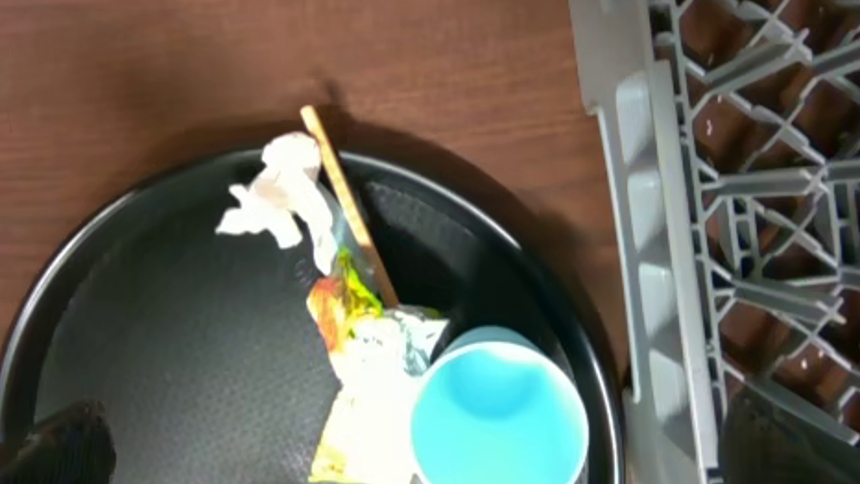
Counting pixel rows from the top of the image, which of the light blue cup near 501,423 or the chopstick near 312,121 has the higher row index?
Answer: the light blue cup
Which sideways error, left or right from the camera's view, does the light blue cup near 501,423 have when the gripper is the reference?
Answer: right
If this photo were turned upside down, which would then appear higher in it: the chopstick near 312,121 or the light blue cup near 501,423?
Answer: the light blue cup
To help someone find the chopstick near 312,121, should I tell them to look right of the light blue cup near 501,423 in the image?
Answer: no
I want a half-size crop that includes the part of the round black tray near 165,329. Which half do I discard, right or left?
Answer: right
